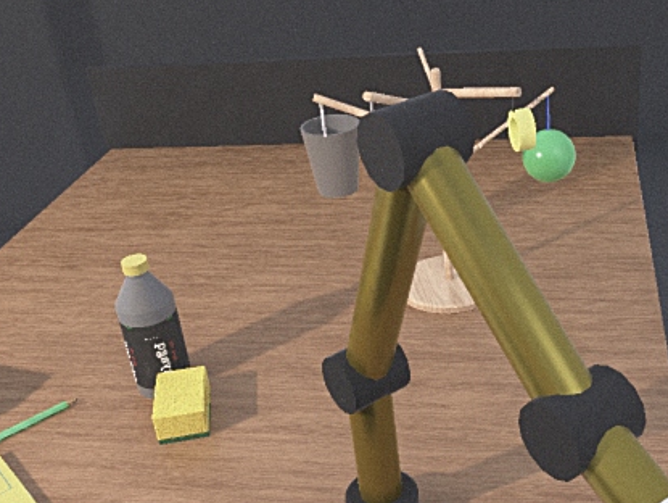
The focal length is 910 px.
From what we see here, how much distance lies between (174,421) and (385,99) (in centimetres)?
43.5

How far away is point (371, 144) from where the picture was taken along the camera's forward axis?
0.615m

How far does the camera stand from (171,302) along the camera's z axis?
1099mm

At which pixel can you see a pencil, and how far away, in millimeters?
(16, 429), 1104 millimeters

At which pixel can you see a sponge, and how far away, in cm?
(182,405), 104.8 cm

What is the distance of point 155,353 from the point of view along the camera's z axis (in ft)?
3.618

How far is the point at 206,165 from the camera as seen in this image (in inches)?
71.23

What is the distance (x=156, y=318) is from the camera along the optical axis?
1.085 meters

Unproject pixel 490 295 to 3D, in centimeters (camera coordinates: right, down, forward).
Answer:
(10.1, 2.9, 58.1)

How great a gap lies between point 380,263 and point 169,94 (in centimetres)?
127.4

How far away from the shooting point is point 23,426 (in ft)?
3.637

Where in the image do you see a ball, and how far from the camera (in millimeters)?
(549, 157), 1231 millimeters

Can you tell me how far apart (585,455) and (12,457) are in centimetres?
75.0

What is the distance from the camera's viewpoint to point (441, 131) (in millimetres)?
599

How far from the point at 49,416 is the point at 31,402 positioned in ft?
0.166

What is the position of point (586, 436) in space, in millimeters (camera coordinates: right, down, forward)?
(155, 113, 546)

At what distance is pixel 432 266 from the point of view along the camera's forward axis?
1.313 m

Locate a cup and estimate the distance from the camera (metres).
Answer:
[334,153], 1.223 metres
